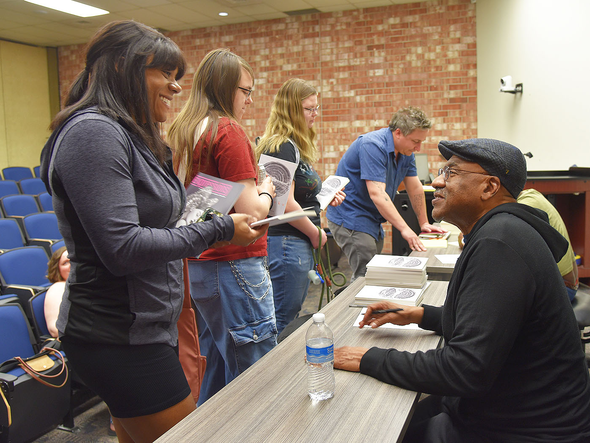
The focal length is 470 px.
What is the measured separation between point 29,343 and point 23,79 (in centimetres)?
866

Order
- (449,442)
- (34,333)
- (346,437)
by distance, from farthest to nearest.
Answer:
(34,333), (449,442), (346,437)

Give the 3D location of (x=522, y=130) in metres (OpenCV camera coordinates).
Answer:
(2.68, -1.07, 5.54)

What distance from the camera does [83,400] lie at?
104 inches

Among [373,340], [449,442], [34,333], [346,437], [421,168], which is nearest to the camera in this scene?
[346,437]

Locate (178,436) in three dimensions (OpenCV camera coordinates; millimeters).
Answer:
(-244, 452, 1001)

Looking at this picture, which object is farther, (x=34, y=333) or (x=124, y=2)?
(x=124, y=2)

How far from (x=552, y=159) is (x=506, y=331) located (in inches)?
188

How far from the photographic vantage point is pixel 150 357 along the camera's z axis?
112 centimetres

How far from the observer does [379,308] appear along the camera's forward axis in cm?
155

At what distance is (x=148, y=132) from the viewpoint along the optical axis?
120 cm

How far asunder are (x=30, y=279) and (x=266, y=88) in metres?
4.92

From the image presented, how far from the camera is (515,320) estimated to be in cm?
104

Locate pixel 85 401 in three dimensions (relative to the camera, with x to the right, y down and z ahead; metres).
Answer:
(-1.18, 1.02, 2.69)

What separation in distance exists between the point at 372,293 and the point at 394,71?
5617 millimetres

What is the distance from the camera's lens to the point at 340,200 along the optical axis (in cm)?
265

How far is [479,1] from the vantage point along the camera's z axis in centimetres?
628

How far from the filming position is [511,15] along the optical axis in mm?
5596

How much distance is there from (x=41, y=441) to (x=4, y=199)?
4622 millimetres

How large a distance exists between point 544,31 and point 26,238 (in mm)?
5795

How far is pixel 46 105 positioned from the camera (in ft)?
32.3

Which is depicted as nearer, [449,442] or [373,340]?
[449,442]

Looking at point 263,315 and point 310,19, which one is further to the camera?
point 310,19
